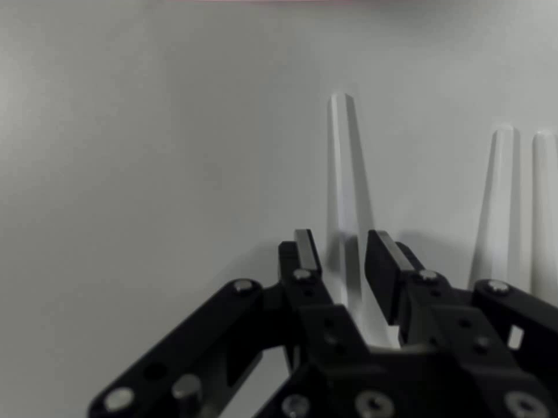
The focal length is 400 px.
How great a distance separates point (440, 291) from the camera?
119mm

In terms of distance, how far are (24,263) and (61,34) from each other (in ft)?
0.37

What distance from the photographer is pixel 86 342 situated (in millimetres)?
199

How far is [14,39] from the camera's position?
7.08 inches

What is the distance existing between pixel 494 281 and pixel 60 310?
193 mm

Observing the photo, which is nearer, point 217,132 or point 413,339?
point 413,339

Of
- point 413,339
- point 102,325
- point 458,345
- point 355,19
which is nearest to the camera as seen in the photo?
point 458,345

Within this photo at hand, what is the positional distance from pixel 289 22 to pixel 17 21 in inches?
4.95

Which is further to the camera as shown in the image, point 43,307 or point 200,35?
point 43,307

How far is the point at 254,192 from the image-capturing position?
7.17 inches

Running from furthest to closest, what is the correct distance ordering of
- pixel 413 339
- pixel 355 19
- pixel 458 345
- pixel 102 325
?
pixel 102 325 → pixel 355 19 → pixel 413 339 → pixel 458 345

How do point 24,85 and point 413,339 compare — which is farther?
point 24,85

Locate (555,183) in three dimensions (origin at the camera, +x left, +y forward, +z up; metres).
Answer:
(-0.115, 0.171, 0.011)

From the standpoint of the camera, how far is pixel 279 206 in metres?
0.18

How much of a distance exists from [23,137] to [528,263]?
0.779 feet

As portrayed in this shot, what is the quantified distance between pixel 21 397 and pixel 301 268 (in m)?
0.18

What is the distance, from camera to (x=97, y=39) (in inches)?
6.99

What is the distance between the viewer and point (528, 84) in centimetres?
16.8

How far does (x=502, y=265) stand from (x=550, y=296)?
2.4 centimetres

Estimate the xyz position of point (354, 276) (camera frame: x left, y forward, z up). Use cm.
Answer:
(-3.5, 18.4, -3.1)

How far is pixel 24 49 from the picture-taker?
0.591ft

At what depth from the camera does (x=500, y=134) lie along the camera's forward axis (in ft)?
0.56

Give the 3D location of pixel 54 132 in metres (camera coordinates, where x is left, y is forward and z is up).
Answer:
(0.107, 0.185, 0.036)
